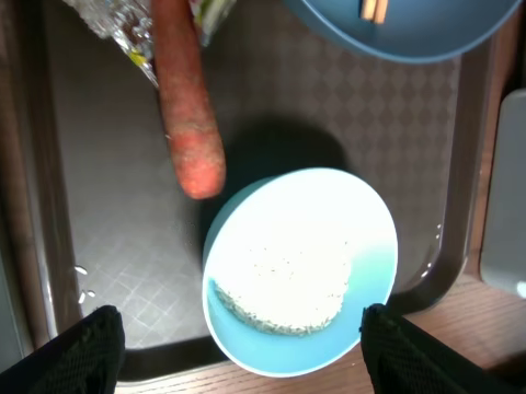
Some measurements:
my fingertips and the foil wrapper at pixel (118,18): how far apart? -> Around 6.1 inches to the foil wrapper at pixel (118,18).
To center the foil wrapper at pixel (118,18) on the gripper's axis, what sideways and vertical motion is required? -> The in-plane displacement from the gripper axis to the foil wrapper at pixel (118,18) amounts to 2.3 inches left and 3.0 inches up.
